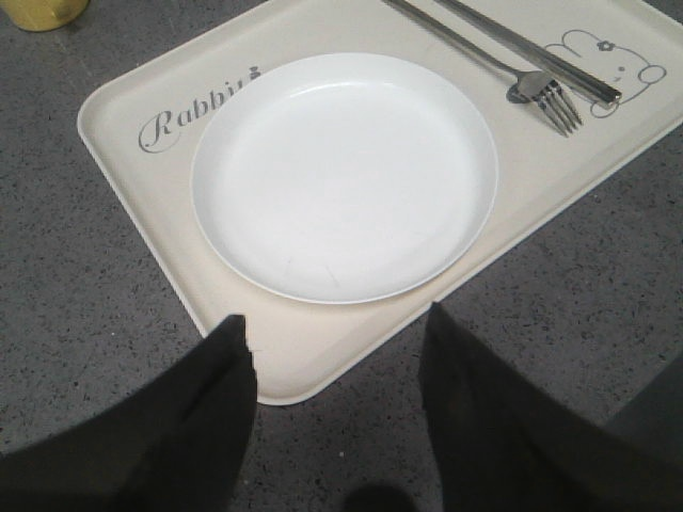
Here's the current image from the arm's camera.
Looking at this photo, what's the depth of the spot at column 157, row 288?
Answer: Around 12.0 inches.
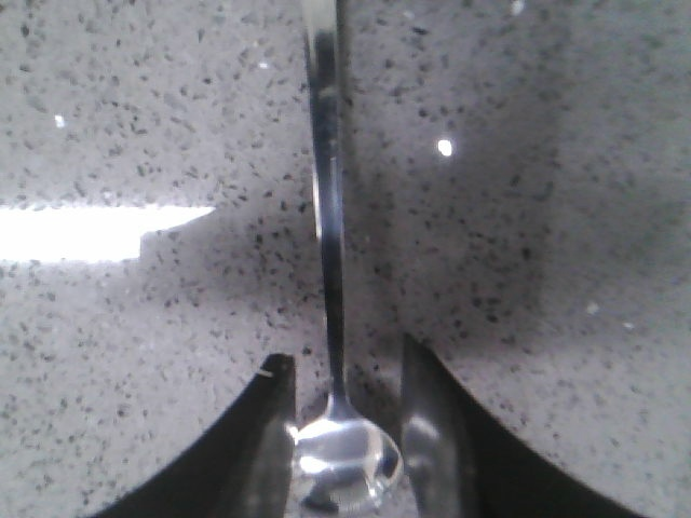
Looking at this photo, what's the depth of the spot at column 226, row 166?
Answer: Around 5.3 inches.
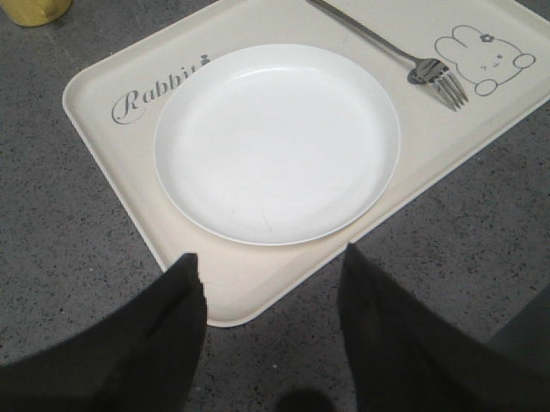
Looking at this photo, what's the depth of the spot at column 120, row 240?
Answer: Around 11.9 inches.
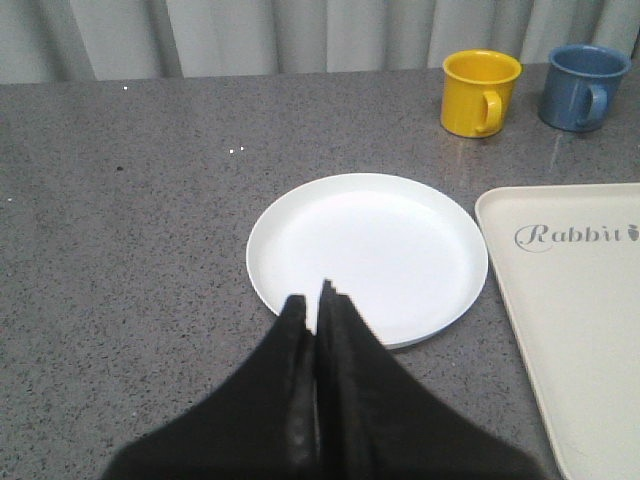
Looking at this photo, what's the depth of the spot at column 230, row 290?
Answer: Around 15.0 inches.
